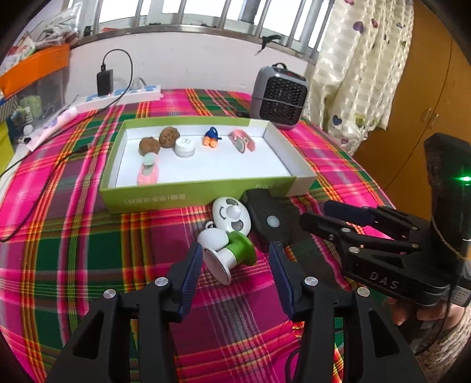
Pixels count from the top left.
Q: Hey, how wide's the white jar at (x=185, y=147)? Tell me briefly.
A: Measured across, the white jar at (x=185, y=147) comes to 0.028 m.
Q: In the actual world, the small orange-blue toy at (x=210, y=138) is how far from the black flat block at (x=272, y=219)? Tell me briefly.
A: Straight-line distance, the small orange-blue toy at (x=210, y=138) to the black flat block at (x=272, y=219): 0.156 m.
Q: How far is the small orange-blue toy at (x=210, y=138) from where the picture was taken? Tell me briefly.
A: The small orange-blue toy at (x=210, y=138) lies at roughly 0.253 m from the camera.
